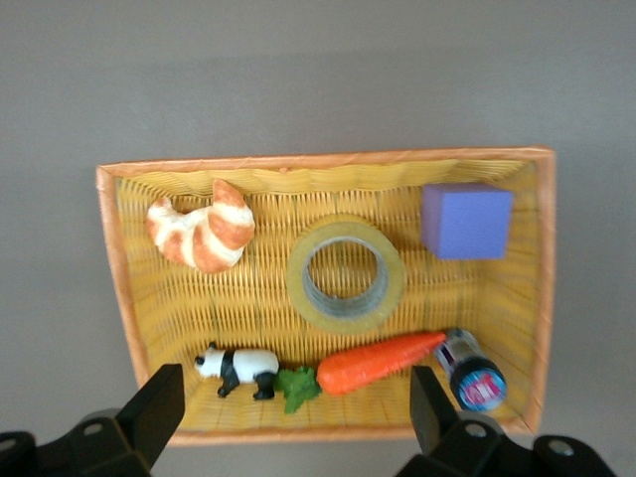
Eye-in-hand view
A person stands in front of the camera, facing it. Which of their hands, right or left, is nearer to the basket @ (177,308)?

Right.

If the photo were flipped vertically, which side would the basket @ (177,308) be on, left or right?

Left.

